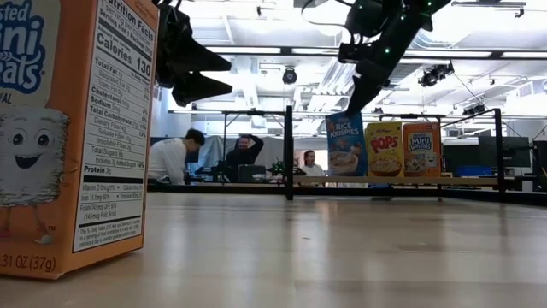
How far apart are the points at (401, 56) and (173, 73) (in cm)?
39.7
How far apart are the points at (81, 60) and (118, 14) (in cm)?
8.2
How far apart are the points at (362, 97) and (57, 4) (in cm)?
49.2
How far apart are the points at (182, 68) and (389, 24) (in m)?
0.385
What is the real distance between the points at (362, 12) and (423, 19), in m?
0.108
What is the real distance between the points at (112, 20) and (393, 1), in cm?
46.8
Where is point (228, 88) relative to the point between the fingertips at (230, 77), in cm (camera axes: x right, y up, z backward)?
-0.7, -1.0, -2.7
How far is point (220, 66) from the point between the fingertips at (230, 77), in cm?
3.9
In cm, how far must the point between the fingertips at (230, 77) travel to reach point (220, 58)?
3.9
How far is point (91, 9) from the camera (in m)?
0.391
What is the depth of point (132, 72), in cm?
39.9
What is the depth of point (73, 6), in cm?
36.7
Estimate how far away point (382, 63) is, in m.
0.516
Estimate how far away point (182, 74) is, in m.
0.437
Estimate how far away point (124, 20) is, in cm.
40.4
